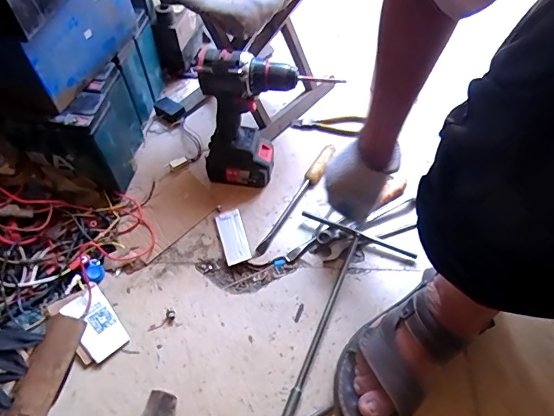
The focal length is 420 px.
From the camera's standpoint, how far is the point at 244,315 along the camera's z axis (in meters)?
0.623

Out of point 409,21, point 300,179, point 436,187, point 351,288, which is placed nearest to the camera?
point 436,187

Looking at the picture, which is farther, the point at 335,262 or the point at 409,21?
the point at 335,262

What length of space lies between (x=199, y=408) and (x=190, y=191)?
354 mm

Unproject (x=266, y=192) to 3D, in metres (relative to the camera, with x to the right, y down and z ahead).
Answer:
(-0.018, -0.028, 0.748)

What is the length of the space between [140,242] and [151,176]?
0.142 metres

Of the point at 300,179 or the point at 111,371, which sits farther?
the point at 300,179

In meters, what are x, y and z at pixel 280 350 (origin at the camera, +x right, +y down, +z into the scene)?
(0.006, 0.202, 0.594)

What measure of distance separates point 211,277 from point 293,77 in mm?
327

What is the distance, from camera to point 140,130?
0.822m

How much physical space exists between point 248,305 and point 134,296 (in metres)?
0.173

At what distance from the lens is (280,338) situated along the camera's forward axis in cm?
60.3

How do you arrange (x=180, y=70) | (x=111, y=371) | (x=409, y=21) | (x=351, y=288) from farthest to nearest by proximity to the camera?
(x=180, y=70)
(x=351, y=288)
(x=111, y=371)
(x=409, y=21)

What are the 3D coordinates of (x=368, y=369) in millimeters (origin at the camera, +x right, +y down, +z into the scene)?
(118, 208, 534)

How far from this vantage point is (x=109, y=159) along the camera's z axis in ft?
2.245

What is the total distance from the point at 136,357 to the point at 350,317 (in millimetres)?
307

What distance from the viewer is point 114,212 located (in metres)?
0.717

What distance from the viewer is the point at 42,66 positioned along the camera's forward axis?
0.559 m

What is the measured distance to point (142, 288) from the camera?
2.121 feet

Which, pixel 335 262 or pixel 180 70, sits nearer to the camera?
pixel 335 262

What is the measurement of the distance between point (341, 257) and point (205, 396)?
282mm

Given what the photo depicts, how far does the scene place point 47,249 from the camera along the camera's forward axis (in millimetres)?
662

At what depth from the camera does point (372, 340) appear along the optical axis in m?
0.546
